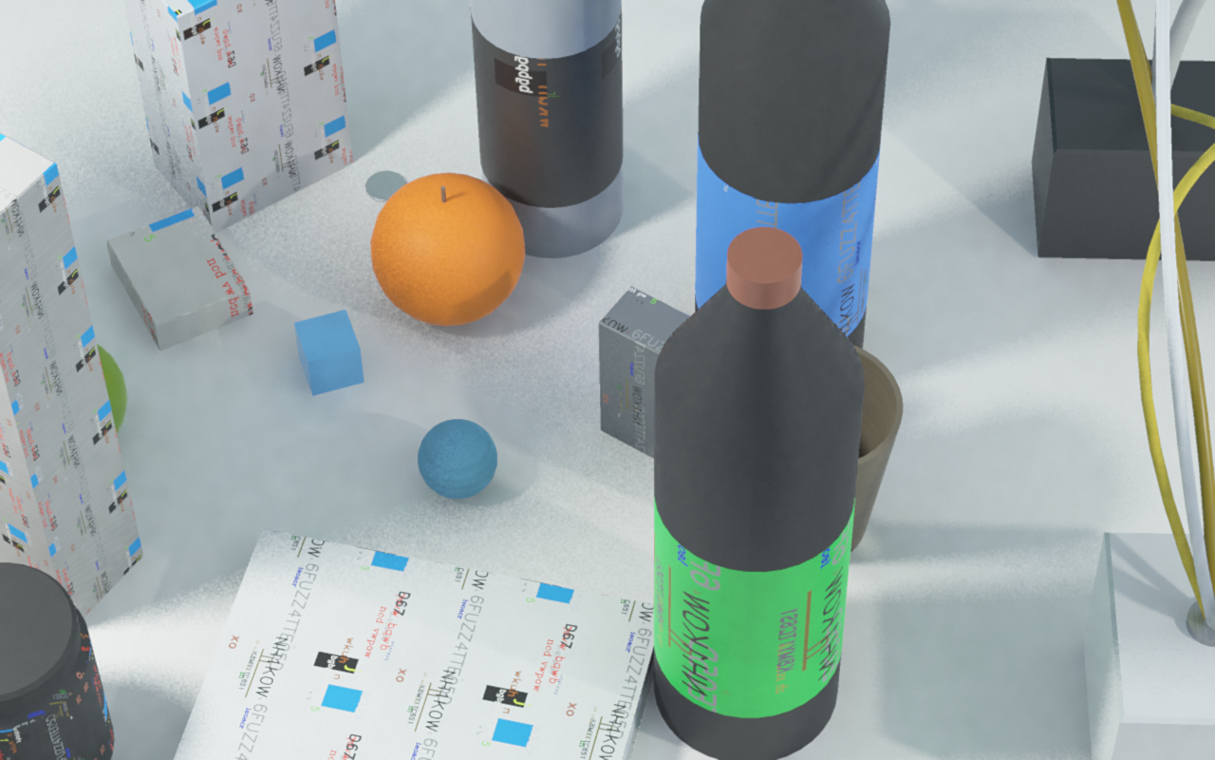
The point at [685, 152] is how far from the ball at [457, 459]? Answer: 0.9 feet.
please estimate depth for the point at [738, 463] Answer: 4.1 feet.
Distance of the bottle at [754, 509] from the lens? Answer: 4.2 feet.
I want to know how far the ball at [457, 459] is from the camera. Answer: 4.9 feet.
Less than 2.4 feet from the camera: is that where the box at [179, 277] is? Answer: Nope.
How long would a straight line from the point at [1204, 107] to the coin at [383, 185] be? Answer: 1.4 feet.
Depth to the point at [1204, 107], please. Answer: 5.2 feet.
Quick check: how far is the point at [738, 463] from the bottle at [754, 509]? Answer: 0.1 feet.
